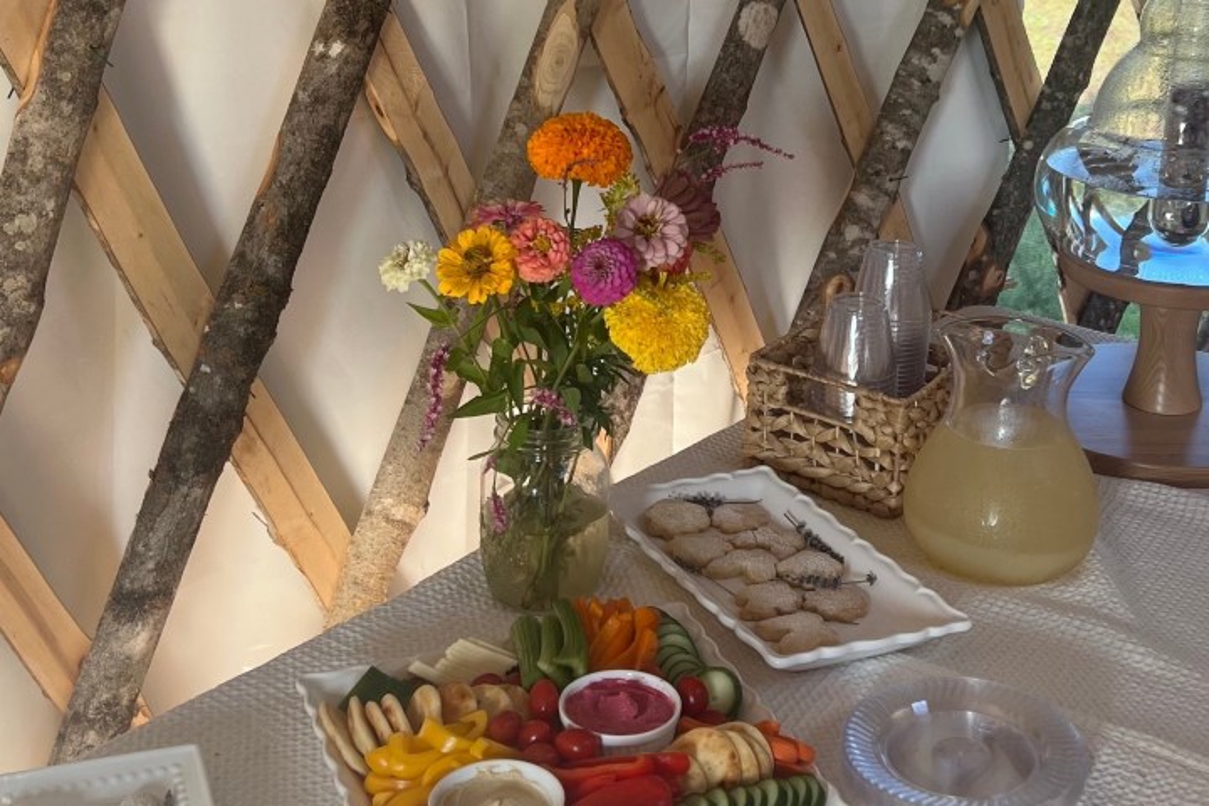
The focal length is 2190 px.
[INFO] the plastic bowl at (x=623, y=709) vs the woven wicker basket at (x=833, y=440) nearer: The plastic bowl.
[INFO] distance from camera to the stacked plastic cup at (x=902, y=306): 2.15 m.
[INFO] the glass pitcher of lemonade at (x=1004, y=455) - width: 0.15 m.
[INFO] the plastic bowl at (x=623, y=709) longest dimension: 0.09 m.
